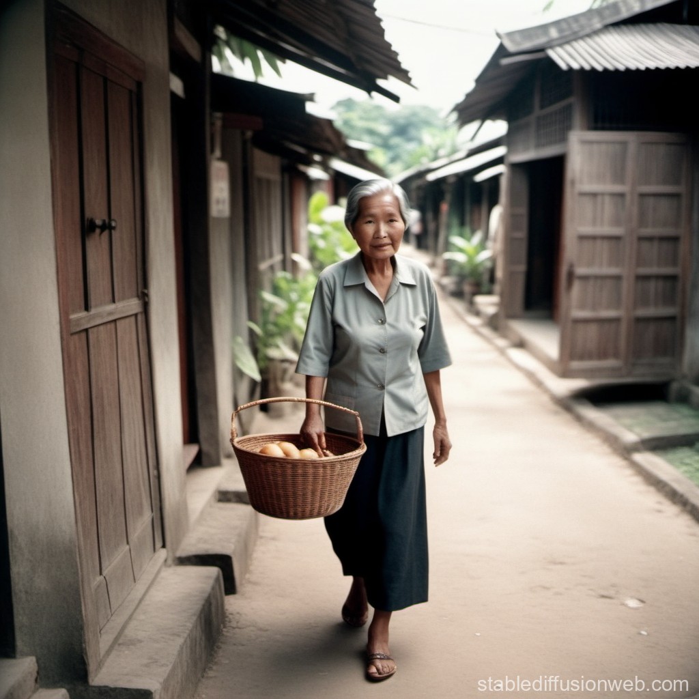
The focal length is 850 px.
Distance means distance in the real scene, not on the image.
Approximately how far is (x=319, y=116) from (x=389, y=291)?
15.3ft

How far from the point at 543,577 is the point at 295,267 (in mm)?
10583

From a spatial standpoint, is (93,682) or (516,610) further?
(516,610)

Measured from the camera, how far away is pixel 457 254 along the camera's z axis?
18469 millimetres

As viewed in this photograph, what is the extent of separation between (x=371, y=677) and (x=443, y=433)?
1104mm

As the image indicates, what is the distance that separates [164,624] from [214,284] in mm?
2971

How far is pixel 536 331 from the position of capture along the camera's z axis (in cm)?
1298

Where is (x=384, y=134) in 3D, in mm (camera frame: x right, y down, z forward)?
(3190, -19479, 76875)

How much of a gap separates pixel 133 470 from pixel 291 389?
613cm

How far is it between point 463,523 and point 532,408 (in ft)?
12.2

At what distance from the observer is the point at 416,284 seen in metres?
3.69

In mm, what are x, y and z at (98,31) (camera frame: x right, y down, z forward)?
(-955, -1209, 3225)

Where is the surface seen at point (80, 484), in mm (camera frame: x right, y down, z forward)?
(-948, 475, 2982)

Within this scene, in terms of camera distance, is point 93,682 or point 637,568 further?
point 637,568

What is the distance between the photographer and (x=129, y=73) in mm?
3709

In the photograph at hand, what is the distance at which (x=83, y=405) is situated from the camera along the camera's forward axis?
122 inches

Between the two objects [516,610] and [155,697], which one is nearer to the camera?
[155,697]

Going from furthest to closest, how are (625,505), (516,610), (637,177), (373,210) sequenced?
(637,177)
(625,505)
(516,610)
(373,210)

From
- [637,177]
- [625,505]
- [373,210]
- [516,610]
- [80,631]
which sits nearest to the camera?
[80,631]

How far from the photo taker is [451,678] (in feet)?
12.1

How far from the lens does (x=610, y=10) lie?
8.80 m

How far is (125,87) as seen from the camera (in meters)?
3.71

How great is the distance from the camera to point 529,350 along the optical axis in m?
12.3
